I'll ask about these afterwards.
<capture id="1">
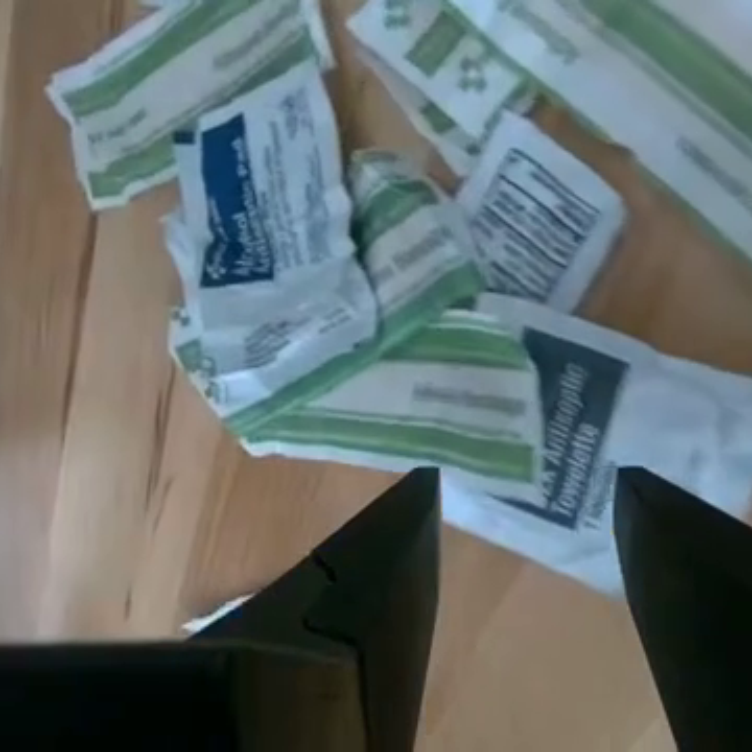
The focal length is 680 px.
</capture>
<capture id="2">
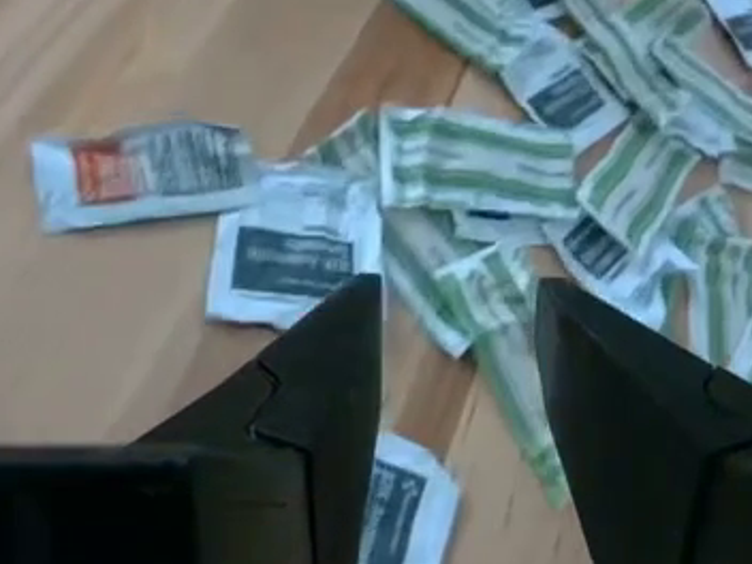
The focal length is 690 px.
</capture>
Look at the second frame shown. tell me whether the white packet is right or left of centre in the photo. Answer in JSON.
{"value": "left"}

